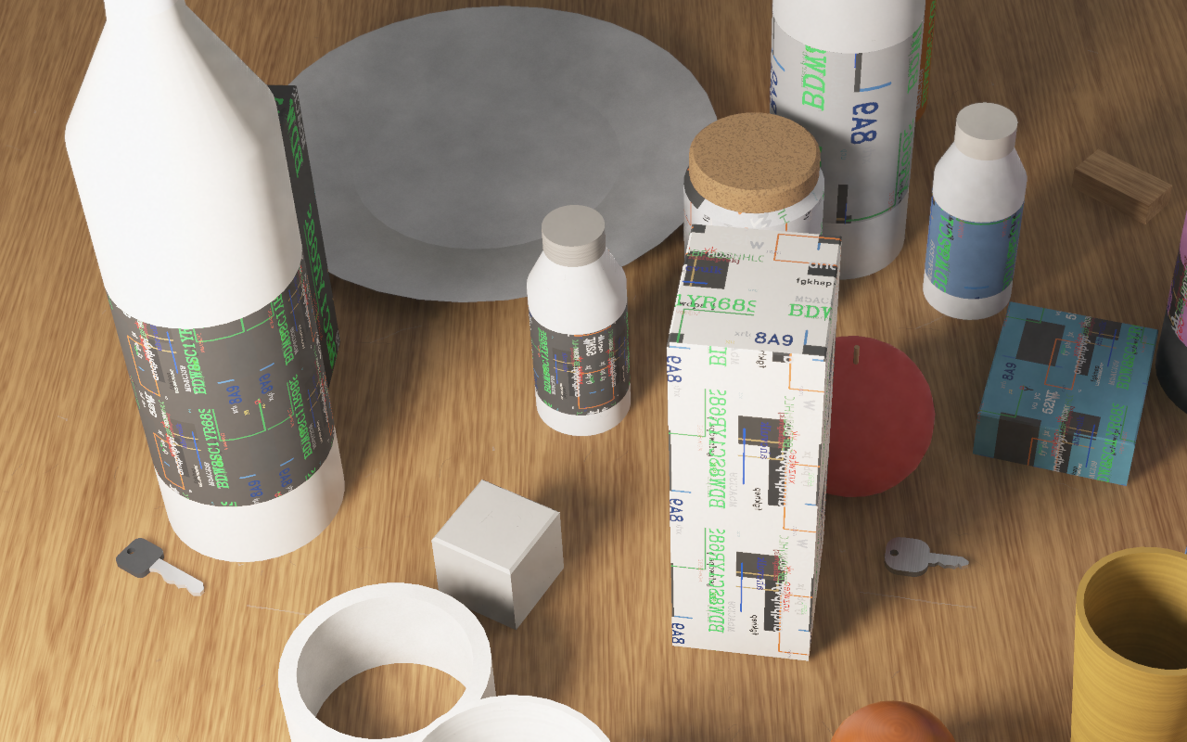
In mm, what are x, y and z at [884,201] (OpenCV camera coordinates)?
(153, -89, 1098)

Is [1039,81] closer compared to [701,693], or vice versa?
[701,693]

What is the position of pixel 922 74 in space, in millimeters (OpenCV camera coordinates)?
(187, -169, 1191)

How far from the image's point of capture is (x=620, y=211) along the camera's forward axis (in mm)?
1162

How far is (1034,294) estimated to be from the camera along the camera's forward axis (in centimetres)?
111.5

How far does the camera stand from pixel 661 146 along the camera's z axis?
119.9cm

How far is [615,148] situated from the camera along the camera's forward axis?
1.210m

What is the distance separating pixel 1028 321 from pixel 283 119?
15.20 inches

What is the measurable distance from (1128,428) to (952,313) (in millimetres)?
134

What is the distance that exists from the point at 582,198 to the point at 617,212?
0.091ft

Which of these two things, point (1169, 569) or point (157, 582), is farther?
point (157, 582)

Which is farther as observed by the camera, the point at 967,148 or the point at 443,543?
the point at 967,148

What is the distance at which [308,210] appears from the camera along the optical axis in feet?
3.357

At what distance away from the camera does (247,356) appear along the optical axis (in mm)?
913

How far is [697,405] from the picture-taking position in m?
0.843

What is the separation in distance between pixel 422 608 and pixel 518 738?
0.312ft

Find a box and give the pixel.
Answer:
(1065, 393)

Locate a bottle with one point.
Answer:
(976,216)

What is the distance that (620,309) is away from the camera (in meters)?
1.010
